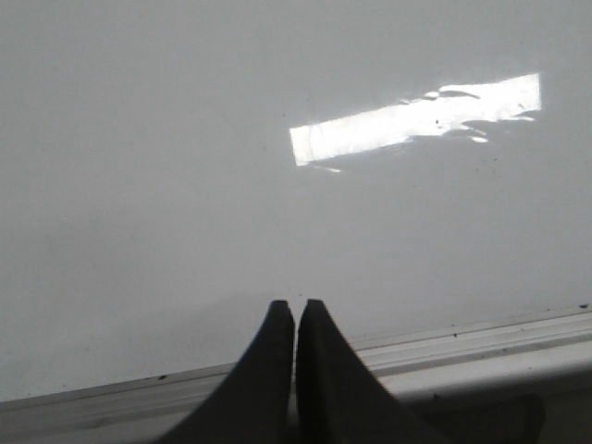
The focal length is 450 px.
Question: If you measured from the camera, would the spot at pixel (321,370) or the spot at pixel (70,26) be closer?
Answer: The spot at pixel (321,370).

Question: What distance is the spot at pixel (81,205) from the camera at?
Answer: Approximately 16.8 cm.

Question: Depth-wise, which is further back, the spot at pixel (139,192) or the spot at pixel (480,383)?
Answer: The spot at pixel (139,192).

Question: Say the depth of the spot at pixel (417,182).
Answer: Approximately 17.4 cm.

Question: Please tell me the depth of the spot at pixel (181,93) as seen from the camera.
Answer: Approximately 17.8 cm.

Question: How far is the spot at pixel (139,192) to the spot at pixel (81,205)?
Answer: Approximately 2.1 cm.

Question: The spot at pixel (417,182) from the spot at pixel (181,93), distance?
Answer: Approximately 9.7 cm.

